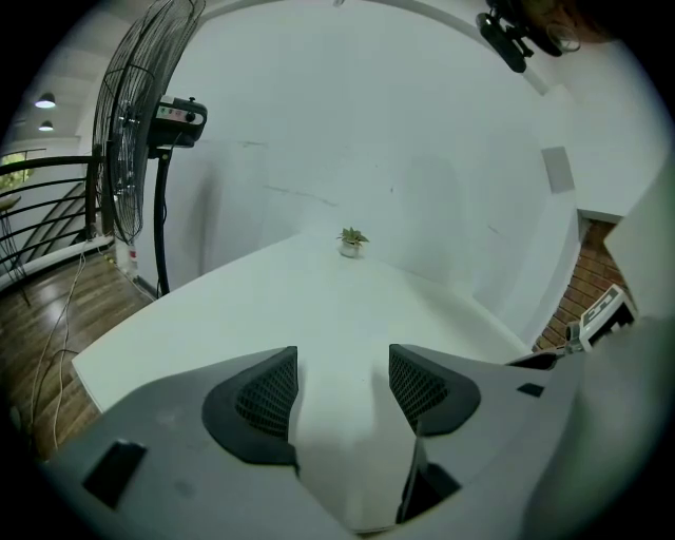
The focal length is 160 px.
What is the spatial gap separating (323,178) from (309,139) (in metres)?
0.15

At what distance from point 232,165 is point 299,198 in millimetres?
323

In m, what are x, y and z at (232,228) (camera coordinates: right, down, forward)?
(-0.444, -0.170, 0.571)

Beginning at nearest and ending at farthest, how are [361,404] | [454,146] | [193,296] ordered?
[361,404], [193,296], [454,146]

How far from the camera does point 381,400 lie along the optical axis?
4.38 inches

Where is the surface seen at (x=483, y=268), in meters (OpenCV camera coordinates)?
(0.612, -0.005, 0.549)

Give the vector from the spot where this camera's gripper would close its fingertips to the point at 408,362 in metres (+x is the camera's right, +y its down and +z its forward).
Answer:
(0.026, -0.007, -0.041)

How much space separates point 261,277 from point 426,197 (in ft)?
1.85

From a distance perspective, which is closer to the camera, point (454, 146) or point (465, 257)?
point (454, 146)

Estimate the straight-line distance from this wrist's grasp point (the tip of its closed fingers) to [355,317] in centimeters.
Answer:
10.7

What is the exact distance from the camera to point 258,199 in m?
0.53

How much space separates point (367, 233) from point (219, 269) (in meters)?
0.46

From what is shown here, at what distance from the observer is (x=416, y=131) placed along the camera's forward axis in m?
0.41

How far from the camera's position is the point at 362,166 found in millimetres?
475

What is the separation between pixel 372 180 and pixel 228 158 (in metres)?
0.57

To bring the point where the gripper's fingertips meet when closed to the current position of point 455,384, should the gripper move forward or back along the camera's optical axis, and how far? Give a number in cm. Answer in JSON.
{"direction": "back", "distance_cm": 7.0}

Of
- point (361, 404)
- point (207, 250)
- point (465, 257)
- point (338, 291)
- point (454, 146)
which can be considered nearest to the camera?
point (361, 404)

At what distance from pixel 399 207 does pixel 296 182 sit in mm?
365

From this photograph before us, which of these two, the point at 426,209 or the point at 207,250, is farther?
the point at 207,250

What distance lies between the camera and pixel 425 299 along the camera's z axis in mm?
372

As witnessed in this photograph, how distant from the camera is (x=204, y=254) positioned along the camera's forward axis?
61.8 centimetres

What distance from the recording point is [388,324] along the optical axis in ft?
0.73

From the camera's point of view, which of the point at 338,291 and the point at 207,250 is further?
the point at 207,250

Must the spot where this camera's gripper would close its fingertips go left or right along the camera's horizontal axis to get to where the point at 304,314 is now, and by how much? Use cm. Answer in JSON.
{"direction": "left", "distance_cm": 5.2}

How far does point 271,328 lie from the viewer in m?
0.15

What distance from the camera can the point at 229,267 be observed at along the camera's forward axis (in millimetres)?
217

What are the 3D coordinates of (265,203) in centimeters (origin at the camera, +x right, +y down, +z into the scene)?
(-28.0, -24.7, 53.3)
